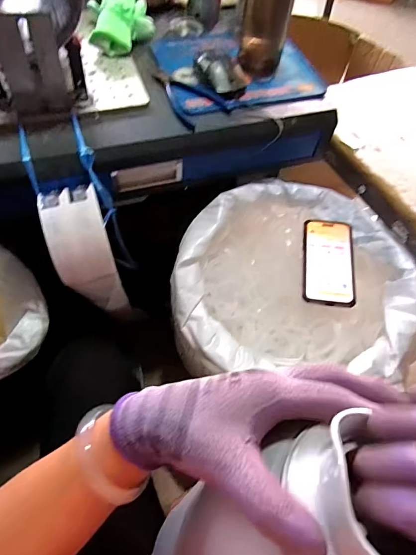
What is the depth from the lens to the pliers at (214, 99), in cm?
57.3
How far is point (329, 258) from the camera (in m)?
0.62
